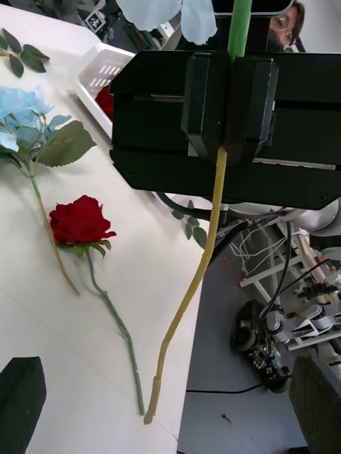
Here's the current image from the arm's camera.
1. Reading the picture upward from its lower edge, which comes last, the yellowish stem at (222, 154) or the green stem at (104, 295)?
the yellowish stem
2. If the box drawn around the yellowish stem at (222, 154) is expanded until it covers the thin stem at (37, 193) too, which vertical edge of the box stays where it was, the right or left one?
right
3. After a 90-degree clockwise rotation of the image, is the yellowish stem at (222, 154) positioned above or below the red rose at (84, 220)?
below
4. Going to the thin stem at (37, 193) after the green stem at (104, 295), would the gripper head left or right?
left
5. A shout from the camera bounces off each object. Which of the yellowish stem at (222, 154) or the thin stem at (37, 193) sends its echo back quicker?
the yellowish stem
